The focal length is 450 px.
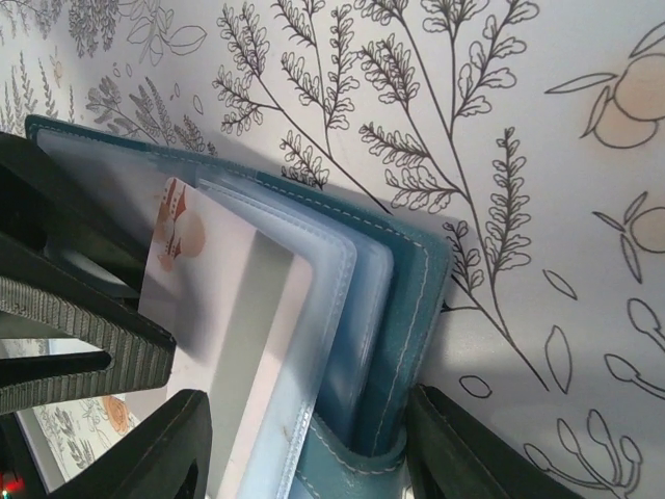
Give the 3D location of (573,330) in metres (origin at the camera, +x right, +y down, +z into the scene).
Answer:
(0.040, 0.014, 0.077)

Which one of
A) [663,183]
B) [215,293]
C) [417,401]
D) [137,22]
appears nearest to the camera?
[663,183]

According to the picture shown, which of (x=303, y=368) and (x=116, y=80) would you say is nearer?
(x=303, y=368)

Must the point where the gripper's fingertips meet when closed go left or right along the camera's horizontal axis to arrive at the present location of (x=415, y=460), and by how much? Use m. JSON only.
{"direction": "right", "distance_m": 0.021}

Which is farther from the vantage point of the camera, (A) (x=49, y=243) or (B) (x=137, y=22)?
(B) (x=137, y=22)

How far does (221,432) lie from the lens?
0.117m

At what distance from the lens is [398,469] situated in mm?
93

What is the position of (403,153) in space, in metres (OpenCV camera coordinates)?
(0.015, -0.020, 0.093)

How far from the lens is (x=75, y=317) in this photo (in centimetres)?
10.3

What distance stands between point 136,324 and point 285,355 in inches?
1.63

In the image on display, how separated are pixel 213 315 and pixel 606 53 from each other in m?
0.098

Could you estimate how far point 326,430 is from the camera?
0.312ft

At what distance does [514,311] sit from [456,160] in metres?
0.030

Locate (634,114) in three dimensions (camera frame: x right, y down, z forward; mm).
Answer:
(45, -20, 68)

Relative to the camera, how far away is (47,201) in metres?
0.122

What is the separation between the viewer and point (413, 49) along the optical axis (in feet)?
0.293

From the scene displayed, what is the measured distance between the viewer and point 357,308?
3.59 inches

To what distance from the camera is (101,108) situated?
7.06 inches

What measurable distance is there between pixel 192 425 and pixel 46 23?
0.725ft

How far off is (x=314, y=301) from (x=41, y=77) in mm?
218

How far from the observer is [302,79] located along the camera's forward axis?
0.355 ft

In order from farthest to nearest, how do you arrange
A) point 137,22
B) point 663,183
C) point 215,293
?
point 137,22
point 215,293
point 663,183

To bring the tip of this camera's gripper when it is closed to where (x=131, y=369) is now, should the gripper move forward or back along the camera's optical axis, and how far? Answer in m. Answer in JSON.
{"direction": "forward", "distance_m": 0.018}

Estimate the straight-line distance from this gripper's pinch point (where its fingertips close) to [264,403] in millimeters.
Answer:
16

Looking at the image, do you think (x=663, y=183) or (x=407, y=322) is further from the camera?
(x=407, y=322)

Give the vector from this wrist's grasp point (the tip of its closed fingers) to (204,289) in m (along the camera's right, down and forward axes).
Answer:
(-0.030, -0.024, 0.022)

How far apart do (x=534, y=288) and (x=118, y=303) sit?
0.315 ft
